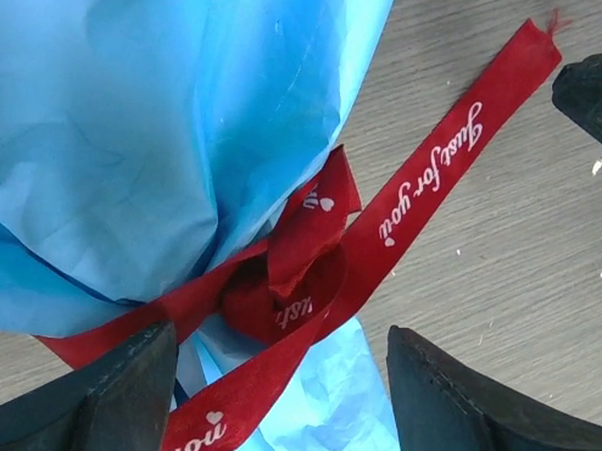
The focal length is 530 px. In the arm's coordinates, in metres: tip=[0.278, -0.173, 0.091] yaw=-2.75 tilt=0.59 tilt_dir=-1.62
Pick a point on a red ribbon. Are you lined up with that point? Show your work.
Red ribbon: pixel (294, 285)
Where the gripper would land: (268, 317)
Gap right in the image ≈ 0.006 m
Gap up in the image ≈ 0.012 m
Image right, in the arm's axes = (cos(yaw), sin(yaw)) = (cos(-2.75), sin(-2.75)) = (-0.924, -0.382)
Image up, in the arm's axes = (-sin(yaw), cos(yaw)) = (0.382, -0.924)
Move = gap right × image right + gap up × image up = 0.006 × (-0.924, -0.382) + 0.012 × (0.382, -0.924) = (-0.001, -0.013) m
New position = tip + move = (0.278, -0.173) + (-0.001, -0.013) = (0.277, -0.186) m
Distance to move = √((-0.001)² + (-0.013)²) = 0.013 m
Lined up (within 0.02 m)? 0.013 < 0.02, so yes
